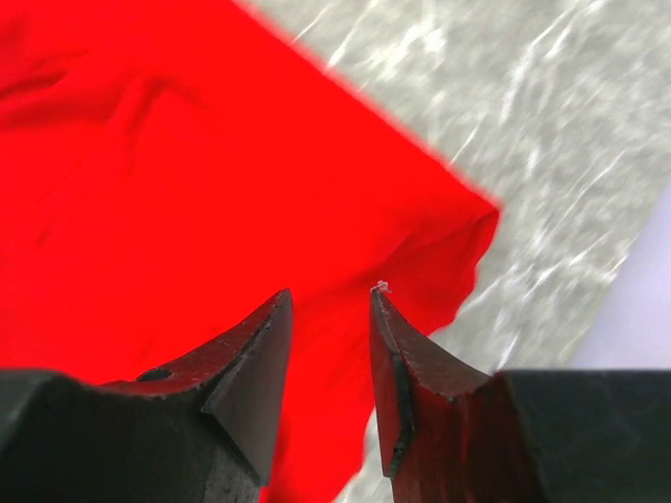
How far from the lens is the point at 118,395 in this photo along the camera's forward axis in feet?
0.14

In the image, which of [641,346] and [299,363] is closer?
[299,363]

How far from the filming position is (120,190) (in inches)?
8.16

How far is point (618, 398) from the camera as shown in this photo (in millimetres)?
32

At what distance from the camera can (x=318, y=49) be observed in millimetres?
222

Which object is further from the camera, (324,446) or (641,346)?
(641,346)

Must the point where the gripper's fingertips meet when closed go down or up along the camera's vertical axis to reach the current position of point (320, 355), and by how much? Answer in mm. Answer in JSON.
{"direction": "down", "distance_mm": 48}

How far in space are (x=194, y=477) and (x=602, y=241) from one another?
1.037ft

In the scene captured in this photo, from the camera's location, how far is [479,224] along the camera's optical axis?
0.830 feet

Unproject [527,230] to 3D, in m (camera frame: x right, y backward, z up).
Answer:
(0.125, -0.279, 0.013)

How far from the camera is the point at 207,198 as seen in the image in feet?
0.72

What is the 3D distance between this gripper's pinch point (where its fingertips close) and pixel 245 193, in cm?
10.0

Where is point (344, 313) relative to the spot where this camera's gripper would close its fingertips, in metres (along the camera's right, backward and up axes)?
(0.006, -0.102, -0.021)

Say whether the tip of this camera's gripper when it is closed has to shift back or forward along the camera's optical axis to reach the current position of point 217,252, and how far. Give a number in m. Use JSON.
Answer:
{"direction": "forward", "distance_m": 0.077}

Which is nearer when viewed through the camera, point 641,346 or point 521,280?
point 521,280

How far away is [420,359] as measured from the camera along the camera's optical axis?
8.5cm

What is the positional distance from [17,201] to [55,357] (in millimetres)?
83

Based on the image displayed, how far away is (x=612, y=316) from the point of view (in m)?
0.31

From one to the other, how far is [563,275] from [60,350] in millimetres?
320

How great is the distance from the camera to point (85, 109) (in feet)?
0.64

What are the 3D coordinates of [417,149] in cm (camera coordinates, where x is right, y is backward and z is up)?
(4.3, -24.0, 5.8)

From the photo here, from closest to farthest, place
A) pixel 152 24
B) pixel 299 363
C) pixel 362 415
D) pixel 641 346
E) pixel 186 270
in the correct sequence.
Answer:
pixel 152 24 < pixel 186 270 < pixel 299 363 < pixel 362 415 < pixel 641 346

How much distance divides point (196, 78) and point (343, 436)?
0.774 feet

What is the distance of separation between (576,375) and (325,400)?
25.2 centimetres

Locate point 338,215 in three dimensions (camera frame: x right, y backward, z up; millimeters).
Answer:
(-3, -236, 19)

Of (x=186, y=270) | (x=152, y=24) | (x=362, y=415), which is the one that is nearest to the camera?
(x=152, y=24)

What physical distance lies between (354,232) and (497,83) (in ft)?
0.42
